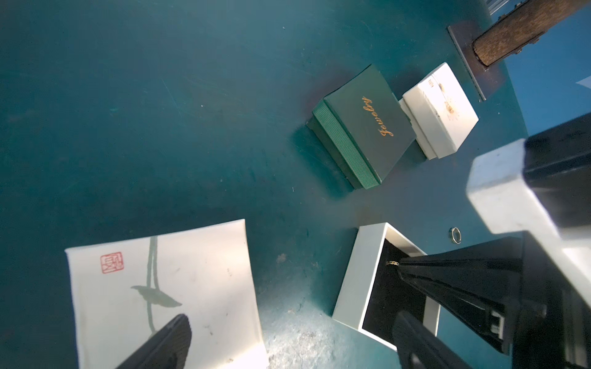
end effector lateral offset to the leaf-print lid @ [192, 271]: left 5.6 cm
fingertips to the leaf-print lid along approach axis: 2.3 cm
